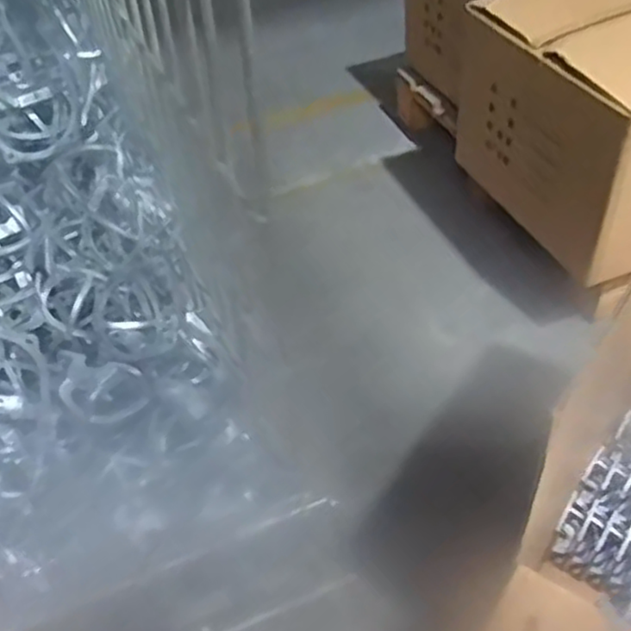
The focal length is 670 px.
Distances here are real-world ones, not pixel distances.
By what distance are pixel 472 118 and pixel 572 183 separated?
0.931 ft

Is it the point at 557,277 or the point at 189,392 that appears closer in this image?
the point at 189,392

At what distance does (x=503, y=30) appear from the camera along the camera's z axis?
3.450 feet

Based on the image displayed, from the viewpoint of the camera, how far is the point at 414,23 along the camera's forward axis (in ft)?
5.00

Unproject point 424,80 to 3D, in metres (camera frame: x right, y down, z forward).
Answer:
(0.249, -0.525, 1.551)

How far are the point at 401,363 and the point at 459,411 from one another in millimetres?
132

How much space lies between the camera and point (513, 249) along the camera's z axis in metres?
1.38

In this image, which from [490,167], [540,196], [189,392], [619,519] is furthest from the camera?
[490,167]

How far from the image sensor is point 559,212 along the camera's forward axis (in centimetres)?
105.8

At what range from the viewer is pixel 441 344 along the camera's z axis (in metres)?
1.20

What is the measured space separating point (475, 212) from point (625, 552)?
0.88 metres

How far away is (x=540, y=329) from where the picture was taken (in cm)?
122.2

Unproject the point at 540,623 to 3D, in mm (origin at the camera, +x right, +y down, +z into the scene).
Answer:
(193, 264, 551)

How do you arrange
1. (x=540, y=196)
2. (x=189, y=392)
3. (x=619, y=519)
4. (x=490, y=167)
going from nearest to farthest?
1. (x=189, y=392)
2. (x=619, y=519)
3. (x=540, y=196)
4. (x=490, y=167)

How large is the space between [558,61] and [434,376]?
52.8 cm

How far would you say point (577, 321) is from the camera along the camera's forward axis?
1188 mm

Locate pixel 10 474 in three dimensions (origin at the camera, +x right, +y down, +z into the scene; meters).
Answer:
(-0.258, 0.137, 0.567)

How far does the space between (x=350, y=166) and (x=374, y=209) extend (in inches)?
6.59

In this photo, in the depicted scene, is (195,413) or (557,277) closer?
(195,413)

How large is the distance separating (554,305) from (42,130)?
0.93 m

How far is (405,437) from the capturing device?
111.4 centimetres

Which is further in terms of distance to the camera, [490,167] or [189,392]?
[490,167]

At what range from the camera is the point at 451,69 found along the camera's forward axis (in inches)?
56.94
